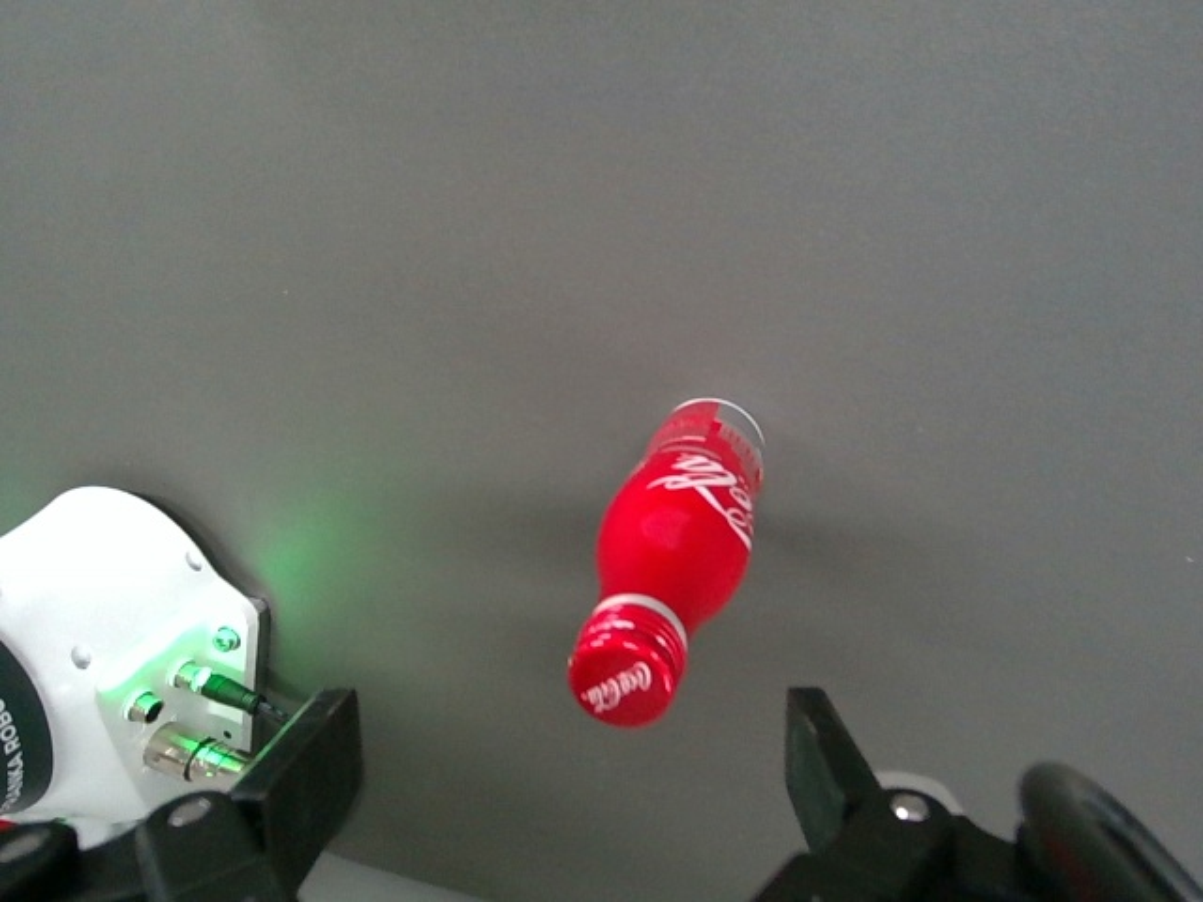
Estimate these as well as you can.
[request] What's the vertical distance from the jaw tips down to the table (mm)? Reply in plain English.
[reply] I'd estimate 201 millimeters.
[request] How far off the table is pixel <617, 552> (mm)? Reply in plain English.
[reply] It's 135 millimeters up.
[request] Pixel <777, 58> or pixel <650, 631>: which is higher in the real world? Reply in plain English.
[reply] It's pixel <650, 631>.
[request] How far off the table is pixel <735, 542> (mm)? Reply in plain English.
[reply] It's 118 millimeters up.
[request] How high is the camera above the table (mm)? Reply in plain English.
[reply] It's 327 millimeters up.
